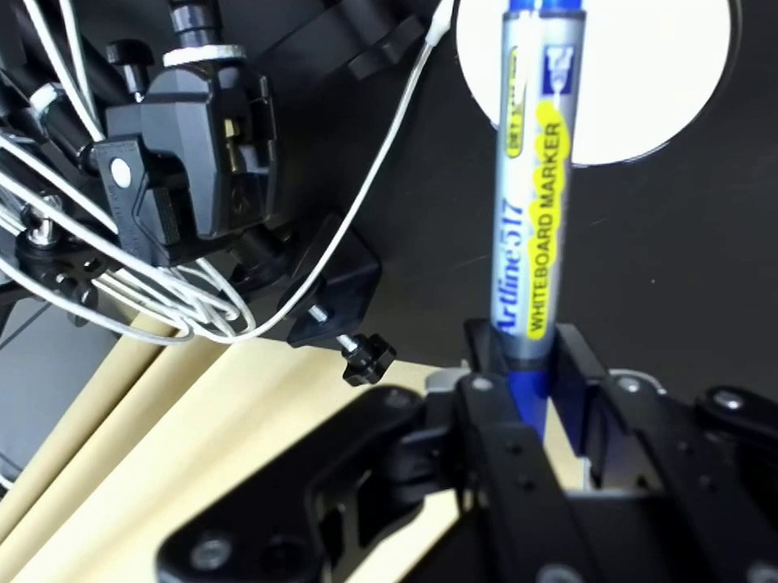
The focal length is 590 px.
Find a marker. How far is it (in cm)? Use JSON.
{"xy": [542, 33], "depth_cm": 12.2}
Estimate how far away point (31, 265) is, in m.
0.330
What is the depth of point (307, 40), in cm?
29.8
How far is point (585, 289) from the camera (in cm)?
40.2
